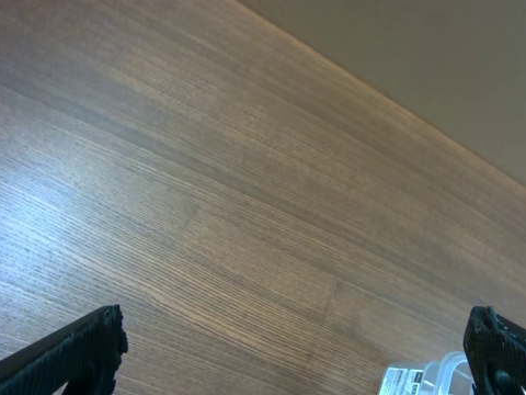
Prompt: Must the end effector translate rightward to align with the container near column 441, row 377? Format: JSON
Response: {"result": true}

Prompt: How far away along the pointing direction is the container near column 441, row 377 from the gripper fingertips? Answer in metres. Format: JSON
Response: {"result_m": 0.117}

